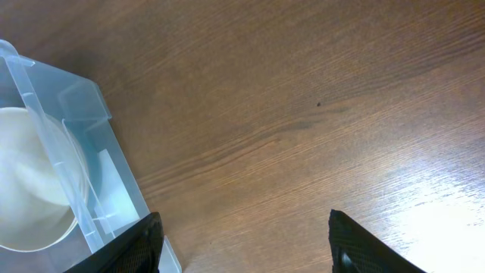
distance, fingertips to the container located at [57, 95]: 0.32 metres.
